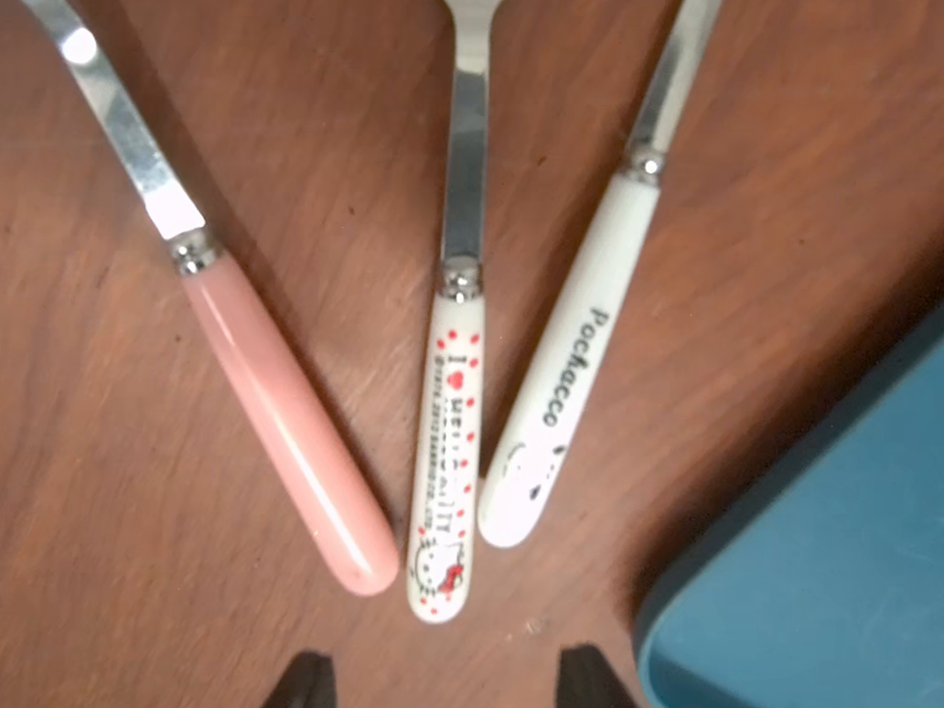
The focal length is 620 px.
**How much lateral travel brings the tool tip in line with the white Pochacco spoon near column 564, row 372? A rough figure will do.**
right by 0.02 meters

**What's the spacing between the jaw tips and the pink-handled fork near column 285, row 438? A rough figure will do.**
0.05 meters

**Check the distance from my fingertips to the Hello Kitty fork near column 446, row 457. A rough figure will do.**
0.04 meters

